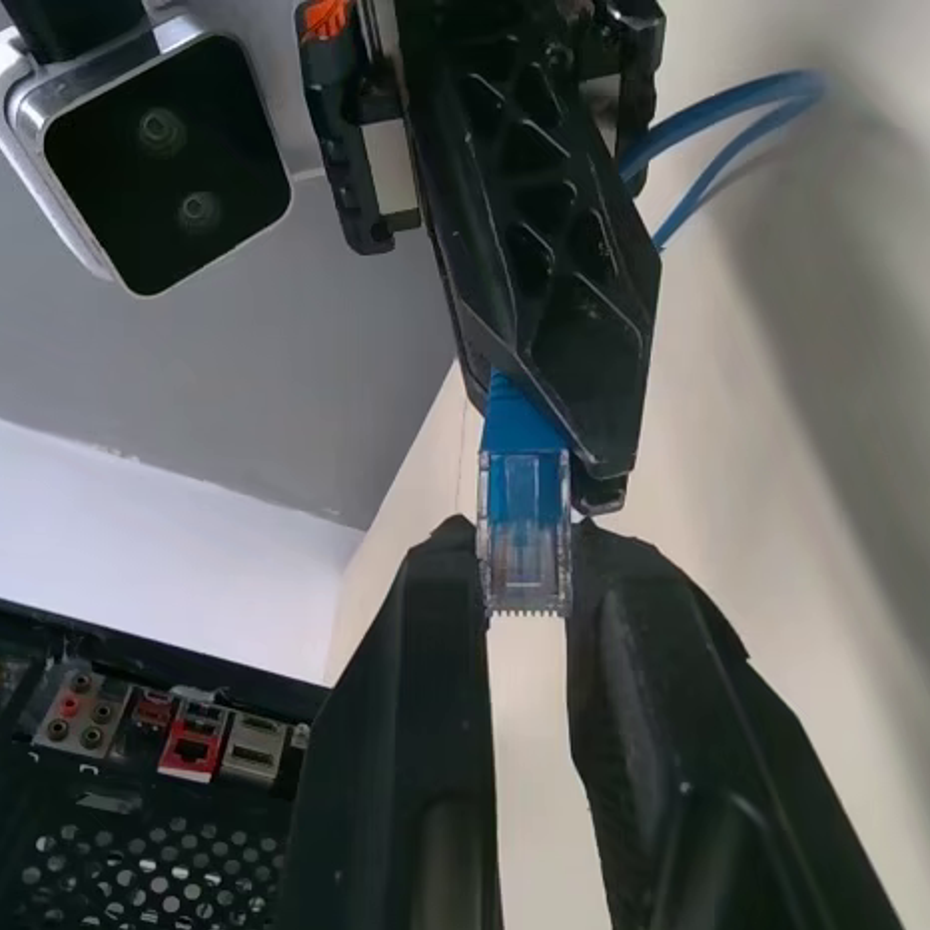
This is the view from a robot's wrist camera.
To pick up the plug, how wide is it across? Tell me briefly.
A grasp on the plug requires a jaw opening of about 1.0 cm.
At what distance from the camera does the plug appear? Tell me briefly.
From where the picture was taken, the plug is about 9.1 cm away.
